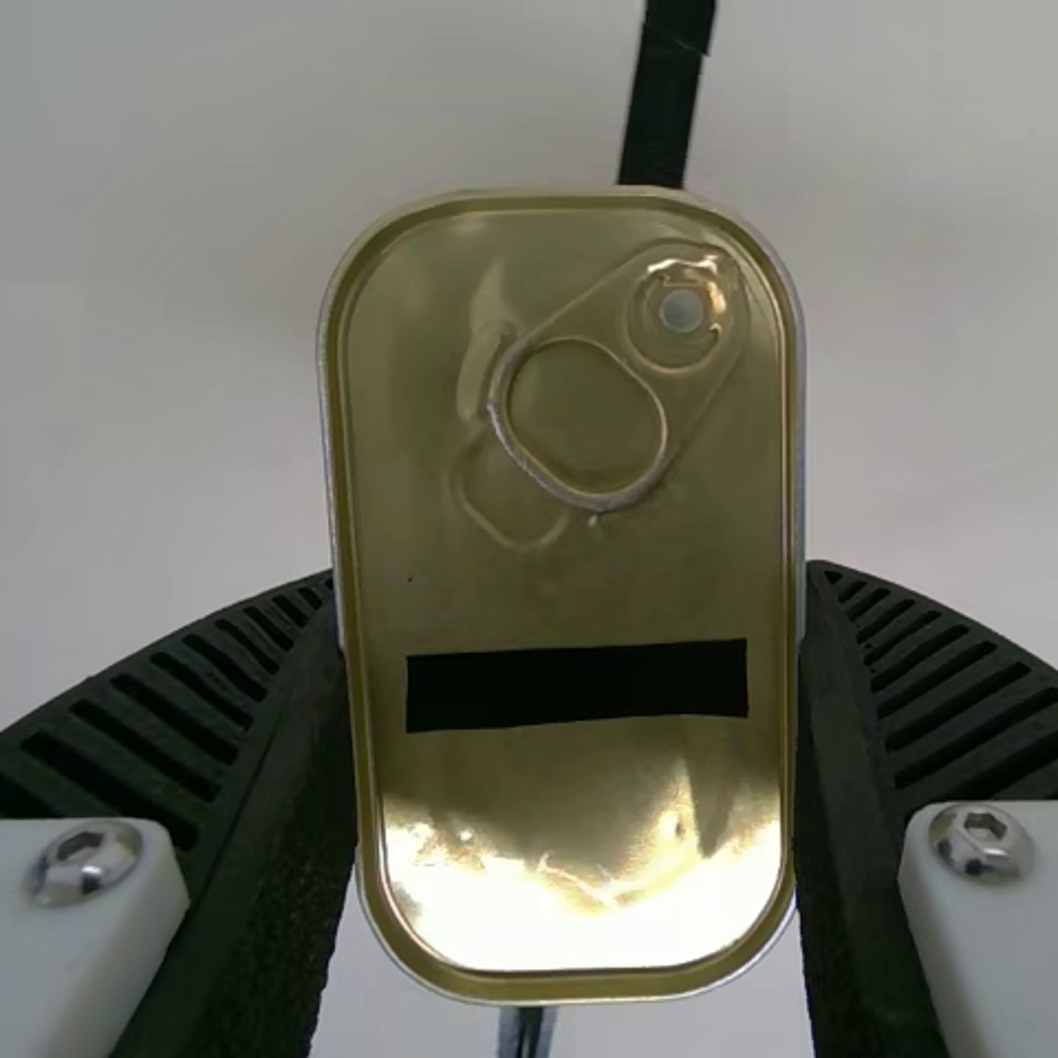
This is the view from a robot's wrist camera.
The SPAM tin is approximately 0.06 m in width.
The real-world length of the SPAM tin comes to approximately 0.10 m.
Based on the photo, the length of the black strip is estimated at 0.04 m.
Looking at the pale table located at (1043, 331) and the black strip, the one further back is the pale table.
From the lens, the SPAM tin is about 0.10 m away.
